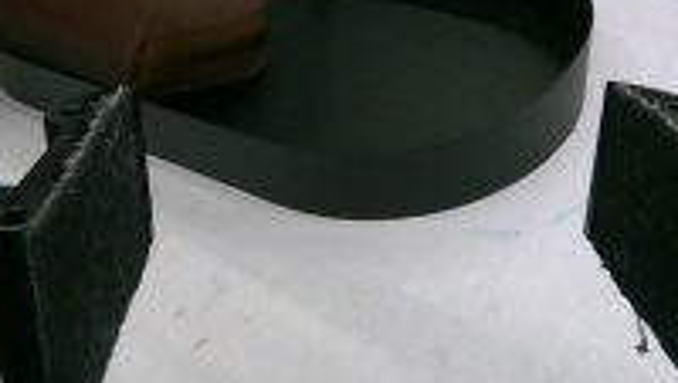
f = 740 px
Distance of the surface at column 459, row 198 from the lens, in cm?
~24.0 cm.
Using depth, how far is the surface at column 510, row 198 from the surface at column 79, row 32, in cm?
~19.2 cm.
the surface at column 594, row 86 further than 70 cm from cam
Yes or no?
No.
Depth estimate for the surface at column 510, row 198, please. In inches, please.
~9.6 in.
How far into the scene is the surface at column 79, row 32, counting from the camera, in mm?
~309 mm.
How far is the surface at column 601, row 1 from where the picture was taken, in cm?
~32.2 cm.
